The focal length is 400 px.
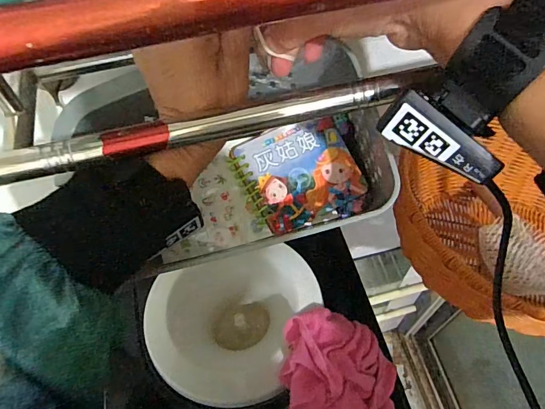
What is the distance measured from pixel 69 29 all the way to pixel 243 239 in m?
0.263

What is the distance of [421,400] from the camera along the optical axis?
4.243ft

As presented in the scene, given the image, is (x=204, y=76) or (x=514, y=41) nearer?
(x=514, y=41)

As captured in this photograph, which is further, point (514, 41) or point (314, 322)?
point (314, 322)

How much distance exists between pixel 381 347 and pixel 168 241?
0.832ft

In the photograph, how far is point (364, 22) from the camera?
0.722ft

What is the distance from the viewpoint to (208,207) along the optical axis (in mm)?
378

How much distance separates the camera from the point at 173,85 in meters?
0.255

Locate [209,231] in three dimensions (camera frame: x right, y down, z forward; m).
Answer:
(-0.058, 0.026, 0.374)

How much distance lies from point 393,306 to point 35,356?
1.083 m

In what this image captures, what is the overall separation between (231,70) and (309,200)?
15.5 cm

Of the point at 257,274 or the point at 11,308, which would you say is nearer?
the point at 11,308

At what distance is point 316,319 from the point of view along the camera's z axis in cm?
39.4

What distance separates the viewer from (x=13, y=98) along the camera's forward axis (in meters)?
0.258

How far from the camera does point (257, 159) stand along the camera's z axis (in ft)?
1.241

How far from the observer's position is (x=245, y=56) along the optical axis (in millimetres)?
260

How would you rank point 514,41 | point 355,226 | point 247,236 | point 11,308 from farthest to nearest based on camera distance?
point 355,226 > point 247,236 > point 11,308 > point 514,41

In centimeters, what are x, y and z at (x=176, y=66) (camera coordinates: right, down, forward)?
(-5.6, -8.0, 24.8)

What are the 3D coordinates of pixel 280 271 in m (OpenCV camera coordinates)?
(0.010, 0.075, 0.439)

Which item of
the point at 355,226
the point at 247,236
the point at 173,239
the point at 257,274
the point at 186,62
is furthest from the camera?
the point at 355,226

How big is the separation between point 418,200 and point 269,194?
0.252 metres

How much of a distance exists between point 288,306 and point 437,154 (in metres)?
0.255

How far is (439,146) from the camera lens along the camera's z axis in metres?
0.223
